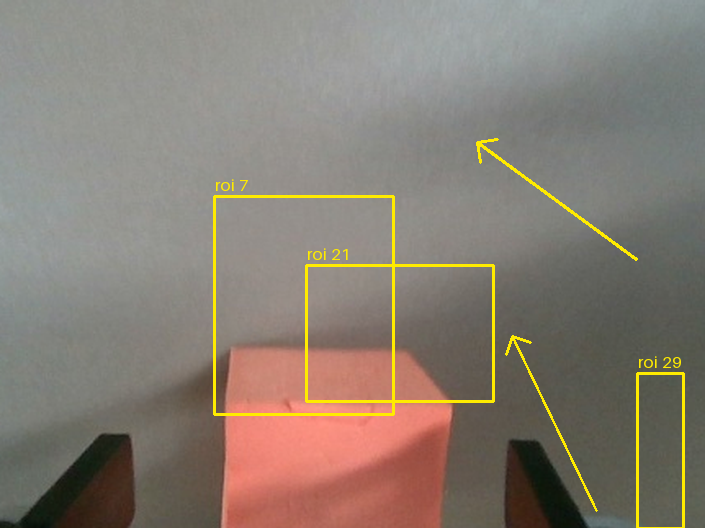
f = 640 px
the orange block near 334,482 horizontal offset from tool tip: 4 mm right
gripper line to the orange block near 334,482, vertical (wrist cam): 1 mm down
